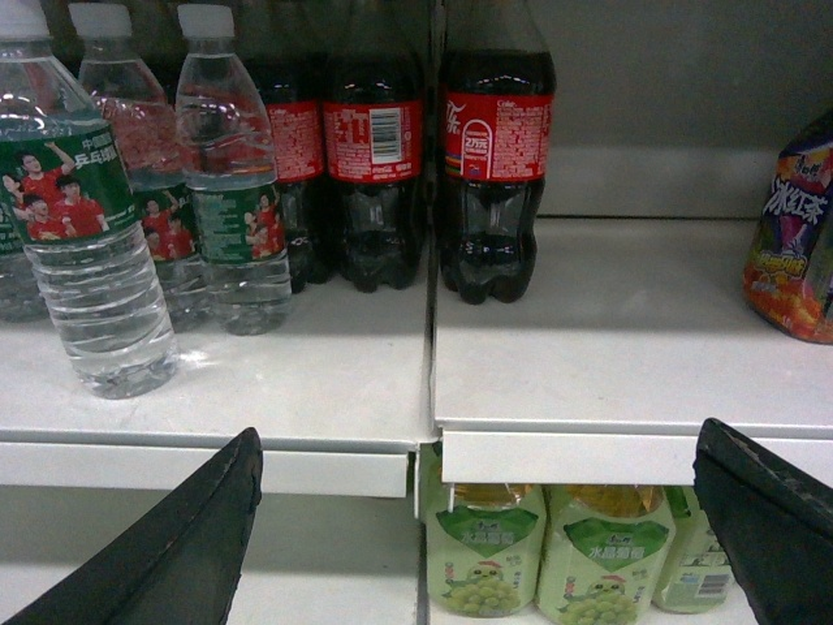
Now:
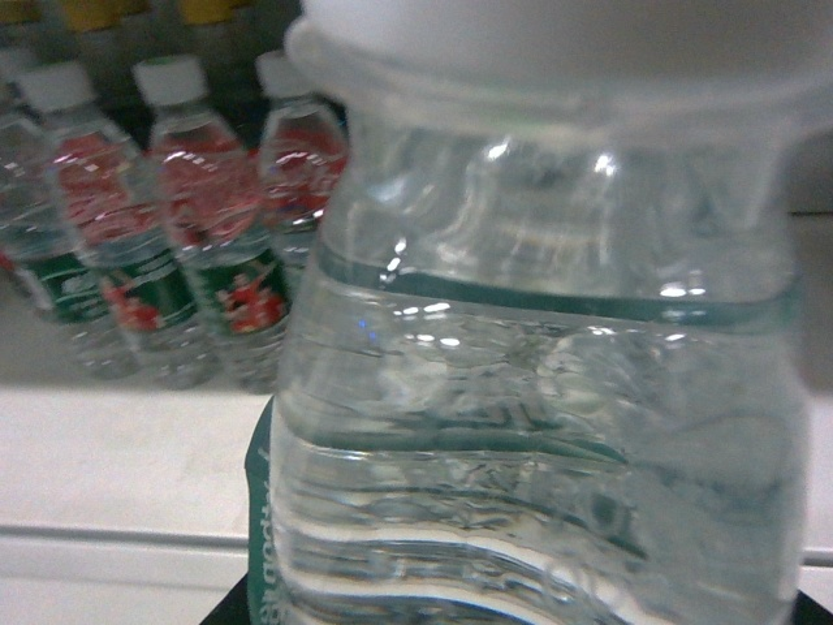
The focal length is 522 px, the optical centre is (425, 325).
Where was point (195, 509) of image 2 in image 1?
[87, 413]
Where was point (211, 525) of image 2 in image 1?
[101, 424]
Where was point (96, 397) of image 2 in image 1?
[1, 336]
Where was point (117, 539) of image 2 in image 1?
[2, 440]
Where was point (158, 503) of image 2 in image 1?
[50, 409]
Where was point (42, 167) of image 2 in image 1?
out of view
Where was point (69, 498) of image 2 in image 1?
out of view
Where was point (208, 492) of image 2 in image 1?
[103, 401]
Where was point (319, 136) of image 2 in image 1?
[229, 74]
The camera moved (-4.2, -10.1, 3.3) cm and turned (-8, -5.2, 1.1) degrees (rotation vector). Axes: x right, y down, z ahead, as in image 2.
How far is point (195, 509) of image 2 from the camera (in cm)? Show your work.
In image 1: (87, 413)
Lens distortion: small
Without the rotation = (87, 413) rotated by (8, 5.2, -1.1) degrees = (156, 342)
Parallax in y = 342 − 509 = -167 px
Pixels from centre = 342 − 325 = 17 px
Depth = (focal length × move down − pixels from centre × move ahead) / parallax = (522 × (-10.1) − 17 × 3.3) / (-167) = (-5272.2 − 56.1) / (-167) = -5328.3 / (-167) = 31.9 cm
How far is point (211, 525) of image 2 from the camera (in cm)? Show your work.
In image 1: (101, 424)
Lens distortion: small
Without the rotation = (101, 424) rotated by (8, 5.2, -1.1) degrees = (169, 352)
Parallax in y = 352 − 525 = -173 px
Pixels from centre = 352 − 325 = 27 px
Depth = (focal length × move down − pixels from centre × move ahead) / parallax = (522 × (-10.1) − 27 × 3.3) / (-173) = (-5272.2 − 89.1) / (-173) = -5361.3 / (-173) = 31.0 cm
